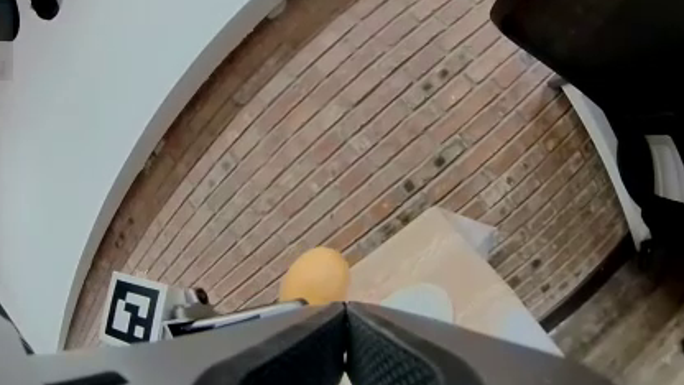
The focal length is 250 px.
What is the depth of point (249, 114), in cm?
72.6
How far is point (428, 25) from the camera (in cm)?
62.4
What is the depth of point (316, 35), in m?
0.667
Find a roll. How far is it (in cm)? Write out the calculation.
Position in the image: (313, 277)
Opposite edges: (283, 276), (349, 276)
Size in the image = 349 − 283 = 66 px
Real size ≈ 6.2 cm
Depth = focal length × real size / size in the image = 250 × 6.2 / 66 = 23.5 cm
